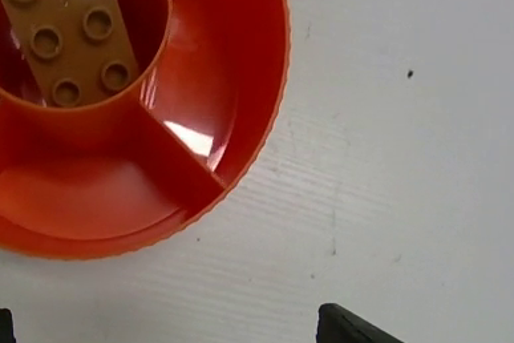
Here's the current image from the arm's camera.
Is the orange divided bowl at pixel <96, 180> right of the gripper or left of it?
left

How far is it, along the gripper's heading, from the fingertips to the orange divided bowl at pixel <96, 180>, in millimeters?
102 mm

